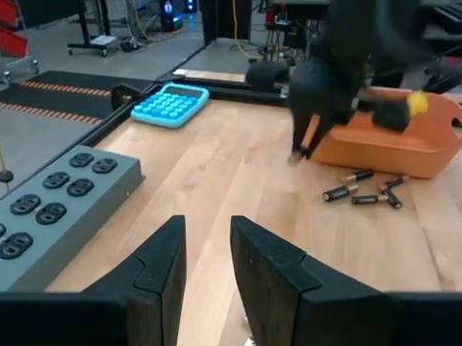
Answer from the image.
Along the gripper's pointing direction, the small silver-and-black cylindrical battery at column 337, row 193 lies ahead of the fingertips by 27.7 cm.
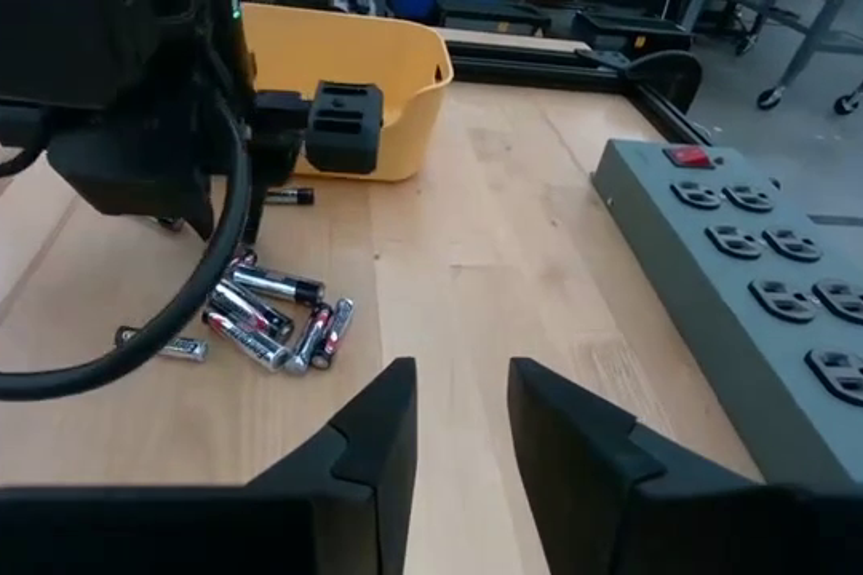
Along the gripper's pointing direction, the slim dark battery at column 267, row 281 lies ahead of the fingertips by 16.8 cm.
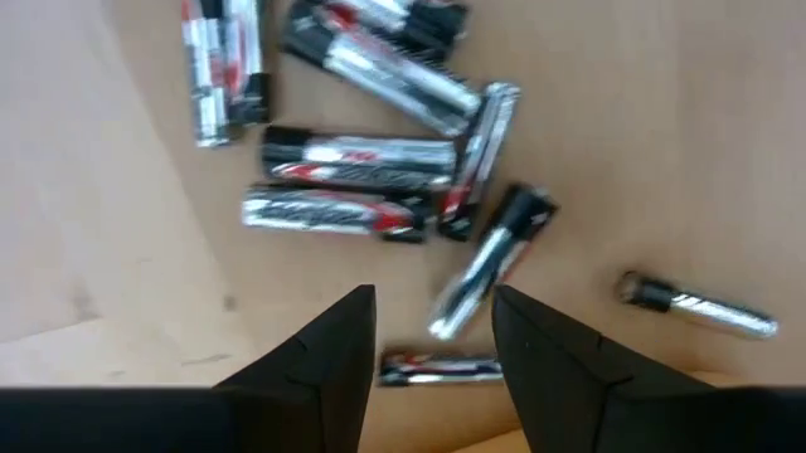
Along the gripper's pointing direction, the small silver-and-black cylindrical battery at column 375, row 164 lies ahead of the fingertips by 0.8 cm.
